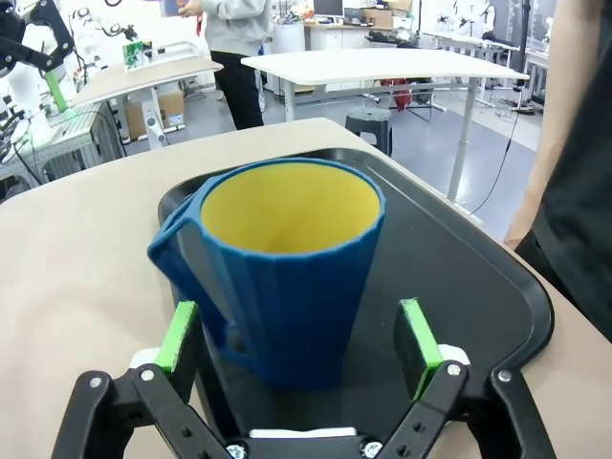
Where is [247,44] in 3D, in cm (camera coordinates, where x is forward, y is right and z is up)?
(128.2, -25.4, 81.8)

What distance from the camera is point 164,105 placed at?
2.855 m

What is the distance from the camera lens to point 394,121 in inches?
115.39

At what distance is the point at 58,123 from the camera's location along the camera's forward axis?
128.2cm

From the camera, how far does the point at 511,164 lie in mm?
2298

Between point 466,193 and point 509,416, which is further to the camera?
point 466,193

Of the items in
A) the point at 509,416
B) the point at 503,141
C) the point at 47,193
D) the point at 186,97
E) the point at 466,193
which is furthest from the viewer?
the point at 186,97

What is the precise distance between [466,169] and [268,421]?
2401 millimetres

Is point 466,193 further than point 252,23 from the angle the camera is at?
Yes

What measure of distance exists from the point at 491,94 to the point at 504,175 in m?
2.530

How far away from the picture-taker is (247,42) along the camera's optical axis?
127.9cm

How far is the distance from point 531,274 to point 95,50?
3.754m

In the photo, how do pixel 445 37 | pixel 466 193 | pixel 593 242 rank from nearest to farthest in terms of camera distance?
pixel 593 242, pixel 466 193, pixel 445 37

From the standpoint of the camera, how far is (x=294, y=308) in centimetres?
13.2

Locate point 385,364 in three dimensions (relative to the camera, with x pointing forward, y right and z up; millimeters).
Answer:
(206, 50, -80)

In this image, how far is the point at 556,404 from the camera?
0.549 ft

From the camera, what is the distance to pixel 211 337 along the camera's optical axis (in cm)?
20.4

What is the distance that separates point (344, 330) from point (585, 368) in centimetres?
20.0

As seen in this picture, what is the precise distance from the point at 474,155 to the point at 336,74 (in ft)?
6.240

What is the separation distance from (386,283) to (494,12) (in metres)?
5.798

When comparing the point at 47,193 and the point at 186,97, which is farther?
the point at 186,97

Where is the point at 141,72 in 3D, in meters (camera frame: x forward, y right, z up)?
(1.339, -0.771, 0.771)

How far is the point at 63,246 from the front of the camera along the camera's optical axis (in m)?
0.314
